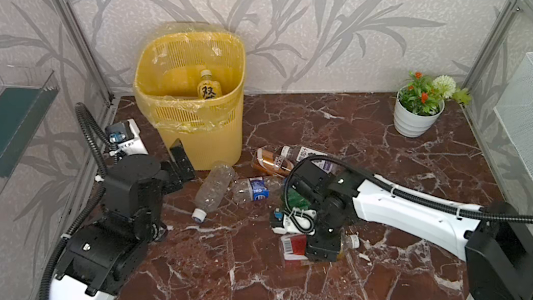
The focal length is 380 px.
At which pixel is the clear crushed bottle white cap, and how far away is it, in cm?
(214, 189), 95.1 cm
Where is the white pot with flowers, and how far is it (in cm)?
(418, 104), 105.2 cm
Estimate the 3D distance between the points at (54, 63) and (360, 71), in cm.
89.0
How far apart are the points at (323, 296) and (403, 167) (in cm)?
43.4
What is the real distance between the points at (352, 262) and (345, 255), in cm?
2.1
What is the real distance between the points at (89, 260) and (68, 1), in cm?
78.6
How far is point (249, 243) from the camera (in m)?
0.918
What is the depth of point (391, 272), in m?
0.873
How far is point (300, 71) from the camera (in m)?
1.214
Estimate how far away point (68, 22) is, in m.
1.015
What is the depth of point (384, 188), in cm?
58.5
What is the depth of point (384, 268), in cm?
87.6
